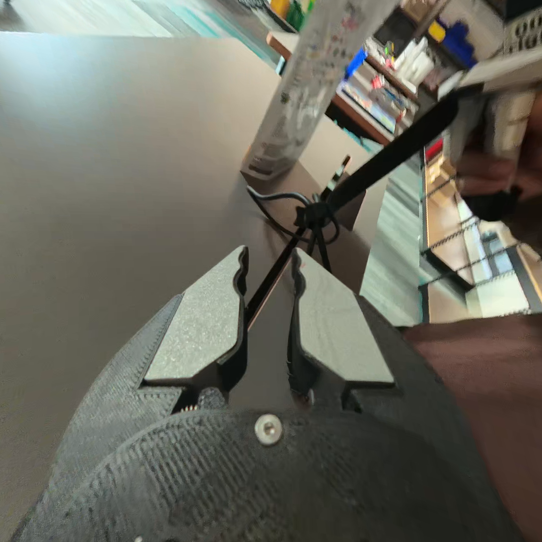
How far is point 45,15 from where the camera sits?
4.873 feet

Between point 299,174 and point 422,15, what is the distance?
16.921 feet

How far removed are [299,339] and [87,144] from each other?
439 mm

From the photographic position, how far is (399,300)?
1711mm

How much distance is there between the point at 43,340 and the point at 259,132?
0.405m

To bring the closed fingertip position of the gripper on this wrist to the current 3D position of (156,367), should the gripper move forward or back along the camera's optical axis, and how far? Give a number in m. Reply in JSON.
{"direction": "back", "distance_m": 0.086}

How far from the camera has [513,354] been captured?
0.205 m

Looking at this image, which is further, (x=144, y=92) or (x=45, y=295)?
(x=144, y=92)

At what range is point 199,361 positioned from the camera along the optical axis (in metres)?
0.068

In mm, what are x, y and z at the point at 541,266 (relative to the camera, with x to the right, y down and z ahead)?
(1652, -28, 1390)

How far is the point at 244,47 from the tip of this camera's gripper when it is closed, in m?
1.034

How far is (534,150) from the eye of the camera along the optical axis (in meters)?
0.190

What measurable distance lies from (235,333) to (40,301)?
0.268 m

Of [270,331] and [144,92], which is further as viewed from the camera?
[144,92]

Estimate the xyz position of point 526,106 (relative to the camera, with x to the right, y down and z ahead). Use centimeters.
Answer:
(16.8, -10.8, 15.0)

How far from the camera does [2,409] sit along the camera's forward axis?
18.6 cm

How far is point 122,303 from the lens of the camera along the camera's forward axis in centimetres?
26.1

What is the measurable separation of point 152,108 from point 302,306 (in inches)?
21.21

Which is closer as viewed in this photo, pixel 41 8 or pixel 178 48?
pixel 178 48

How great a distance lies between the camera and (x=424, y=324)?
336 mm

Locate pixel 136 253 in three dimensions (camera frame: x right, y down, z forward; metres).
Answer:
(-0.174, -0.022, 0.295)

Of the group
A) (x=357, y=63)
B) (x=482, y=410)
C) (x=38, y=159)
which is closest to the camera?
(x=482, y=410)

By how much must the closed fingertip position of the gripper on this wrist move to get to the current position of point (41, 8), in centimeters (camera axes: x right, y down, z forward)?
(-151.5, -171.6, 134.8)

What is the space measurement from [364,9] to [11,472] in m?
0.669

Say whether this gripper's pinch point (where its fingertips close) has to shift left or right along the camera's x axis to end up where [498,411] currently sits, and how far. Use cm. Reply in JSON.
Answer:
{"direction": "right", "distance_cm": 17.6}

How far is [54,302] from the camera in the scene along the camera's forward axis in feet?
0.767

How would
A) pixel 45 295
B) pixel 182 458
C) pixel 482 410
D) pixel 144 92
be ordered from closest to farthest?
pixel 182 458 < pixel 482 410 < pixel 45 295 < pixel 144 92
